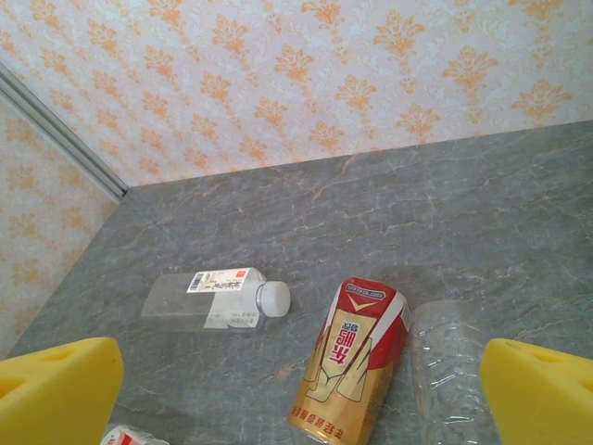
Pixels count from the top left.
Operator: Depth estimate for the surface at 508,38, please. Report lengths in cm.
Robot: 38.9 centimetres.
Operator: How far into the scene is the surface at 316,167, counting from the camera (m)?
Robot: 0.592 metres.
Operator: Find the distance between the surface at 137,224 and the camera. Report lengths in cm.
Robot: 71.6 centimetres.
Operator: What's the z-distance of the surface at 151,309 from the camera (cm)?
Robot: 46.2 centimetres.
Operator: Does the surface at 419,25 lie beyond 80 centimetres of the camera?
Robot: No.
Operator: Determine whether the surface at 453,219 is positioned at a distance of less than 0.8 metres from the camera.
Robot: Yes.
